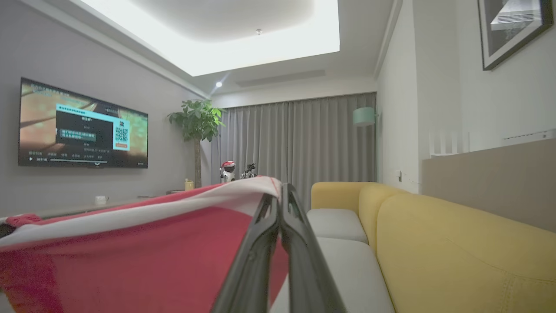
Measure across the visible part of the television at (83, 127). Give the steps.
True size ≈ 70.9 cm
Opposite edges: (82, 166), (84, 95)
Size in the image = sqrt((84 - 82)^2 + (166 - 95)^2) = 71 px
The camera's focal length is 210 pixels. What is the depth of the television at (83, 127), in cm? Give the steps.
Distance from the camera = focal length * true size / size in the image = 210 * 70.9 / 71 = 209.7 cm
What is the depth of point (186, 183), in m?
3.20
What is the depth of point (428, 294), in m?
0.50
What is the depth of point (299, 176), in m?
3.76
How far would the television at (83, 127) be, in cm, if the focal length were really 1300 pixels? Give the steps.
Distance from the camera = focal length * true size / size in the image = 1300 * 70.9 / 71 = 1298.2 cm
